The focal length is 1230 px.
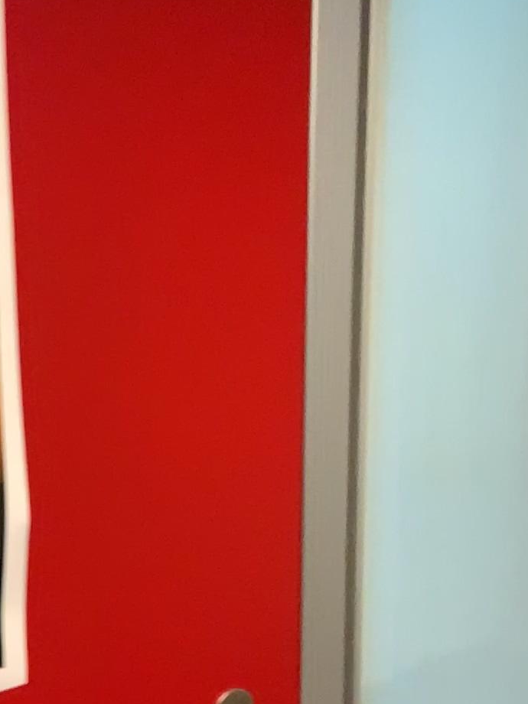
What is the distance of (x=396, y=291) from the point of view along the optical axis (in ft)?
3.35

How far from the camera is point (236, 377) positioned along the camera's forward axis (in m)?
0.91

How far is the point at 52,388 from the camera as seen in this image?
0.80 m

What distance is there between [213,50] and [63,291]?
20 cm

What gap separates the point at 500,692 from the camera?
120 centimetres

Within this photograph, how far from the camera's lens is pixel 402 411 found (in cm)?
105

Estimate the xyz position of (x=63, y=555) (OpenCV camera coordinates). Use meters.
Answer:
(-0.14, 0.14, 0.83)

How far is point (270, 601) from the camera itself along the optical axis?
97 cm

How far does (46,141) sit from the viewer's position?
77 centimetres

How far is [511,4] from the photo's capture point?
3.52 ft

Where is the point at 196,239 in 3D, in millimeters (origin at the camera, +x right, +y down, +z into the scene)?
(-48, -79, 867)

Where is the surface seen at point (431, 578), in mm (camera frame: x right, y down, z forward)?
(150, 203, 1106)

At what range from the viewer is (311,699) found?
101 centimetres
